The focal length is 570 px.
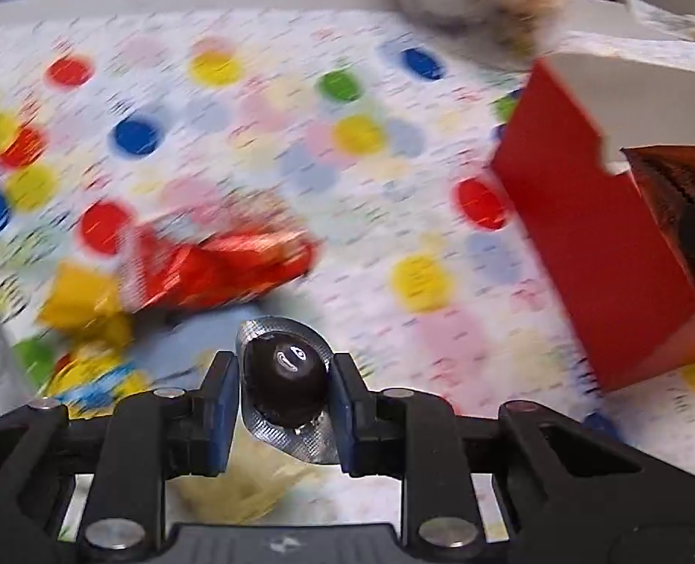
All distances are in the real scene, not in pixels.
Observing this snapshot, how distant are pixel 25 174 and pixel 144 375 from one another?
0.19 metres

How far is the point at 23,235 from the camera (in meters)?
0.32

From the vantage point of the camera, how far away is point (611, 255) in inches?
12.66

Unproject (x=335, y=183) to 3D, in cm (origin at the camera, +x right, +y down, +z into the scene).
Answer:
(-0.8, -7.0, 40.0)

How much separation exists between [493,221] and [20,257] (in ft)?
1.07

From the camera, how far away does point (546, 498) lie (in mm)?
71

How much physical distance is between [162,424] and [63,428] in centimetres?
1.8

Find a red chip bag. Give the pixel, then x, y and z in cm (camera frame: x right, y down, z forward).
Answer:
[213,256], at (-6.7, -1.2, 28.1)

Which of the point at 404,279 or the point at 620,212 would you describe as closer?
the point at 620,212

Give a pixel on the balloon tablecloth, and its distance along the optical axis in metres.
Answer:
[274,150], 0.409 metres

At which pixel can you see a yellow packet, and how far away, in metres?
(84, 310), 0.271 metres

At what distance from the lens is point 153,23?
485 mm

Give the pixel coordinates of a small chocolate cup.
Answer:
(285,385)

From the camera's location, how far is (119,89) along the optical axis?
1.378 feet

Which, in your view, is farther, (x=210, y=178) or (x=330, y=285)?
(x=210, y=178)

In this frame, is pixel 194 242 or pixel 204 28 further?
pixel 204 28

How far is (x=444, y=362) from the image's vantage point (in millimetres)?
331

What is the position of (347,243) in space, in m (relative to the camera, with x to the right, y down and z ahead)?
(0.000, -0.025, 0.370)

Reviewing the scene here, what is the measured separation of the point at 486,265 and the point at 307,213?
0.13 metres

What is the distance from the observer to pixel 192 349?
28.9cm

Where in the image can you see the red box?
[586, 241]

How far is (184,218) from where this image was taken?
1.045 feet
